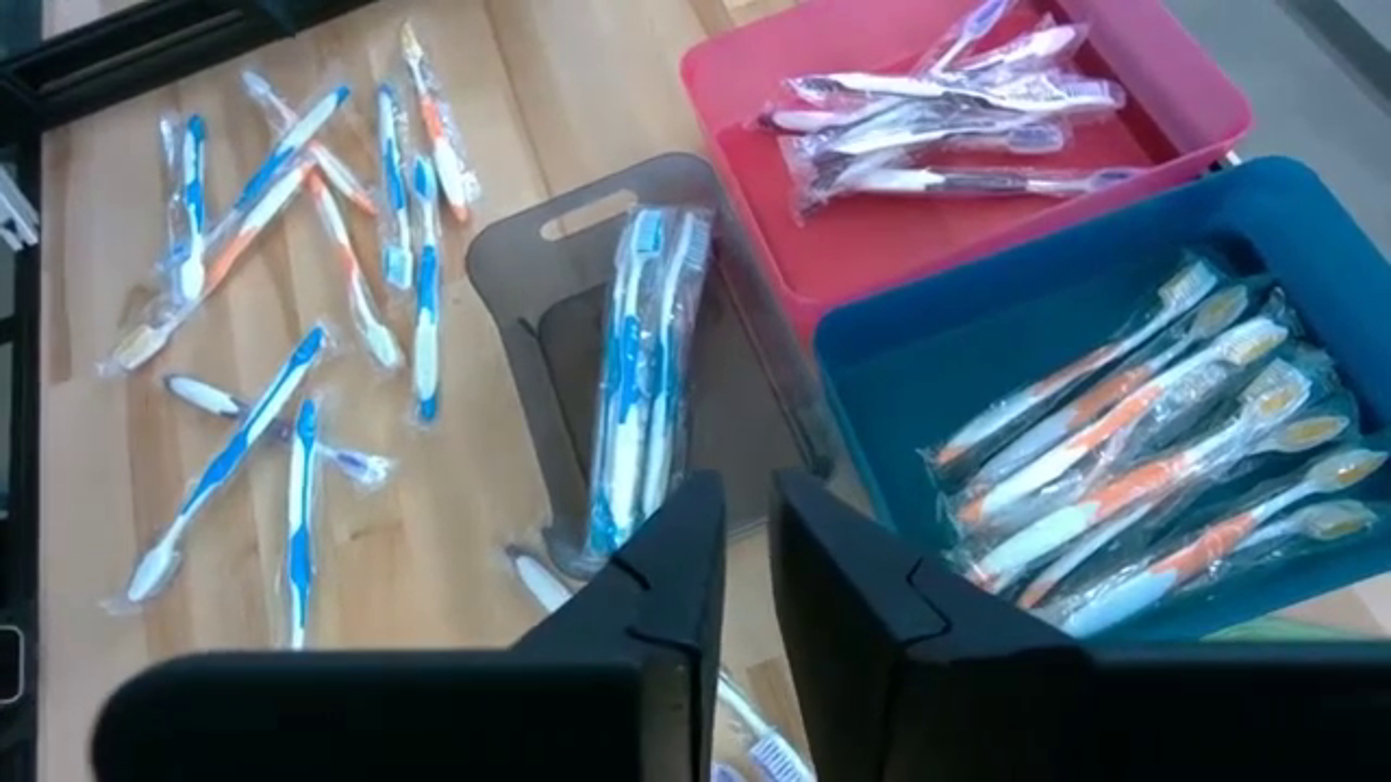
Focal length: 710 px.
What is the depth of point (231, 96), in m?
0.548
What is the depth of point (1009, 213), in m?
0.415
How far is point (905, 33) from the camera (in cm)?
44.6
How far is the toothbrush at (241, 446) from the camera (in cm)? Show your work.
Actual size ~ 18.7 cm
Opposite edges: (132, 603), (322, 331)
Apparent size = sqrt((322 - 132)**2 + (603 - 331)**2) = 332 px
Depth = focal length * actual size / apparent size = 710 * 18.7 / 332 = 40.0 cm
